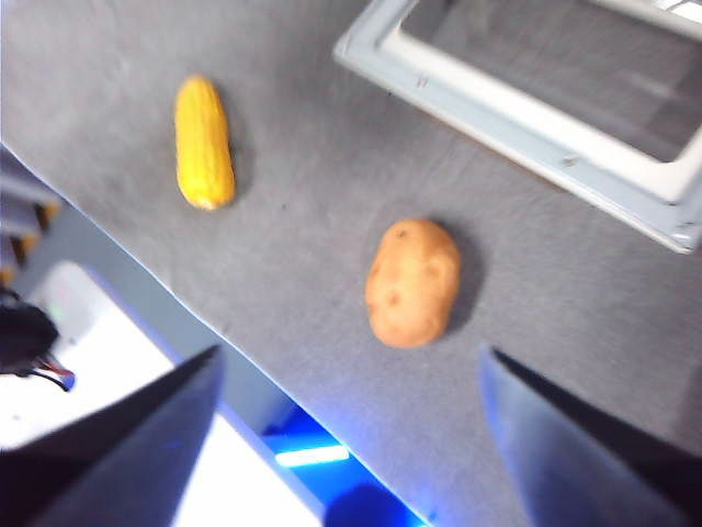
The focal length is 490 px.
(1) Tell me the distance from the camera to the yellow corn cob located at x=204, y=142.
Solution: 43.9 cm
(2) Quick one: depth of the spot at x=423, y=137?
Solution: 40.6 cm
(3) how much further is the spot at x=237, y=301 than the spot at x=490, y=221 from the cam
Solution: 6.0 cm
(4) How far from the camera would you say the spot at x=315, y=377 is?
Solution: 39.3 cm
(5) distance from camera to the spot at x=647, y=248?
Solution: 33.3 cm
(6) what is distance between the yellow corn cob located at x=204, y=142 and the spot at x=647, y=248
Solution: 36.0 cm
(7) does the spot at x=622, y=320 exceed 20 cm in distance from the camera
Solution: Yes
